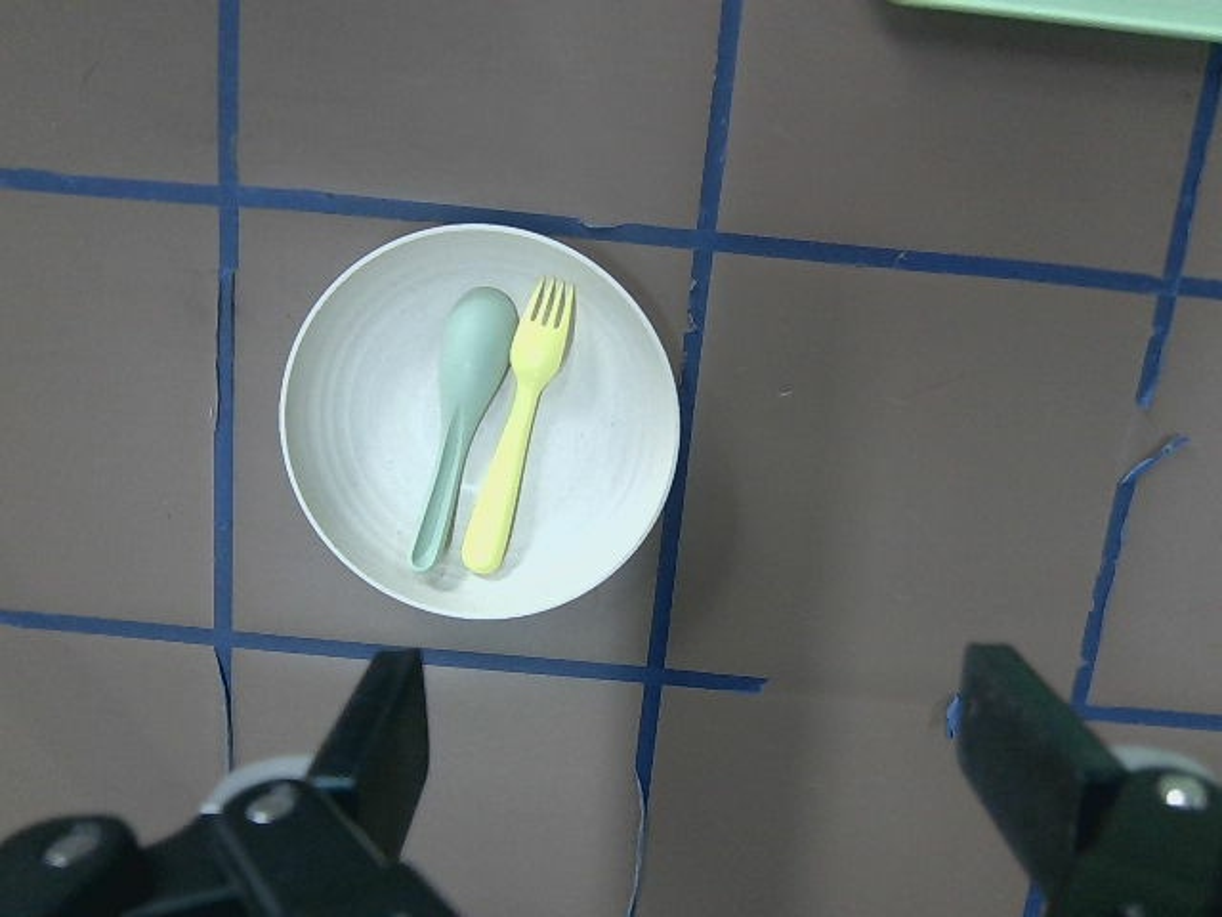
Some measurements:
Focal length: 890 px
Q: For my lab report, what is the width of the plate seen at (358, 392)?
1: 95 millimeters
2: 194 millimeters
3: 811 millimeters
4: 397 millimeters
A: 2
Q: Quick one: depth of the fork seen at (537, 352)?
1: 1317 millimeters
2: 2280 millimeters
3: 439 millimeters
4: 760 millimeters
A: 3
